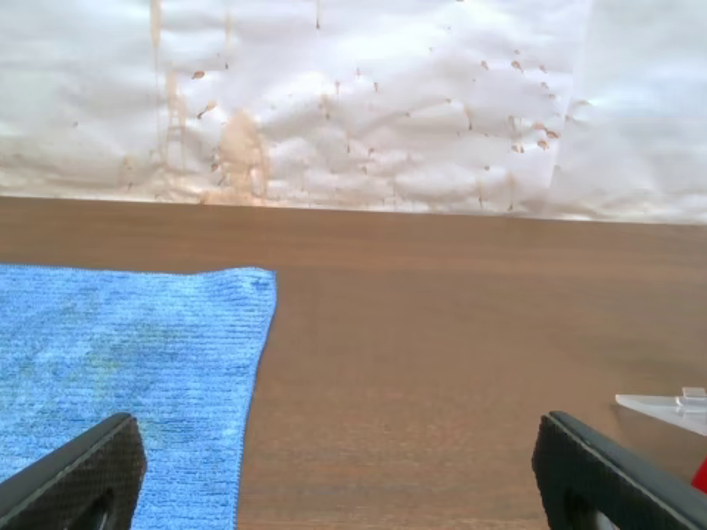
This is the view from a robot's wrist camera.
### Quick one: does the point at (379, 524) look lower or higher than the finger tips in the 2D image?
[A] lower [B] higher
A

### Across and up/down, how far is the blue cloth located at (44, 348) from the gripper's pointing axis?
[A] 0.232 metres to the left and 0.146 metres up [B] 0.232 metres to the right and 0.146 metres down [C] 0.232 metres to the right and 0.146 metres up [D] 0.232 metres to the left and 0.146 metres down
D

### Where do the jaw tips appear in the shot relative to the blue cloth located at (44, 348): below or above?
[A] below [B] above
A

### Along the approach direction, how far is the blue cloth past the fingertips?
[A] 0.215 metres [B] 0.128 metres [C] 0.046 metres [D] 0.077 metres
A

